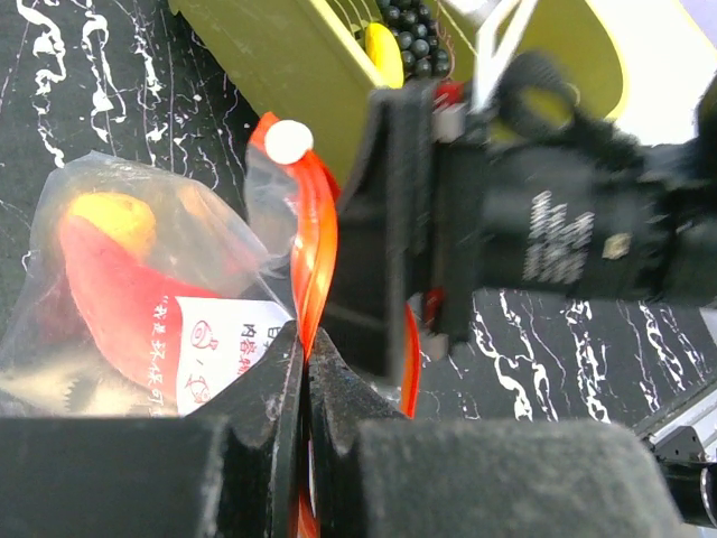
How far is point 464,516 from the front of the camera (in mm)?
30

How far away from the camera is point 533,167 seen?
164 millimetres

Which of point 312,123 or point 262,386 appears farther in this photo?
point 312,123

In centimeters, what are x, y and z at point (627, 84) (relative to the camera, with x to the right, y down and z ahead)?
(22.4, -15.5, 42.7)

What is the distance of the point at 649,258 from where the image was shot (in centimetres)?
16.2

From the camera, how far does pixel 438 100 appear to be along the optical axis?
0.497ft

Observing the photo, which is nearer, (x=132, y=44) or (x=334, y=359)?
(x=334, y=359)

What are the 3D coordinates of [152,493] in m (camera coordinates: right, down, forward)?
(-0.014, 0.016, 0.033)

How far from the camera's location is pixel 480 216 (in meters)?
0.16

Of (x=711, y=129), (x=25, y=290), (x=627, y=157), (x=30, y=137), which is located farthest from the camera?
(x=30, y=137)

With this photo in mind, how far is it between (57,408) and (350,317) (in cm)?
24.9

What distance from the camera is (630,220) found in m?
0.16

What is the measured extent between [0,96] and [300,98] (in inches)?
8.85

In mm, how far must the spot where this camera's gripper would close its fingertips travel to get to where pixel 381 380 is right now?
37

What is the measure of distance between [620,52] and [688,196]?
34.9 centimetres

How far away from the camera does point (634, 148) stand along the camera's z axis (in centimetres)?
16.5

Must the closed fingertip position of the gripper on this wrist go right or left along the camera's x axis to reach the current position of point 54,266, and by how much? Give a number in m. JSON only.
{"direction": "left", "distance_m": 0.199}

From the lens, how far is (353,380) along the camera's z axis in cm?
9.9

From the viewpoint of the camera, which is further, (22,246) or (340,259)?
(22,246)

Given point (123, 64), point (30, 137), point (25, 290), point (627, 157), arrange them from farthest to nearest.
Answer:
1. point (123, 64)
2. point (30, 137)
3. point (25, 290)
4. point (627, 157)

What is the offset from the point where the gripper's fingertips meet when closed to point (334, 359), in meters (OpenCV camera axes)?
(0.011, 0.001, -0.035)

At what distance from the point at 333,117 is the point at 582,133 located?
198 millimetres

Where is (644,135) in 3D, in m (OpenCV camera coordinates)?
(0.344, -0.162, 0.619)

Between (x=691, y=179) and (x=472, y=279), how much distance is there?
7.0 cm

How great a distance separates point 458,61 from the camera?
53.4cm

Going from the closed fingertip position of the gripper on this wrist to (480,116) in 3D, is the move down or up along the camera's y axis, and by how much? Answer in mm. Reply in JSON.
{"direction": "up", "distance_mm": 64}

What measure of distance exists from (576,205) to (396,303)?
0.07m
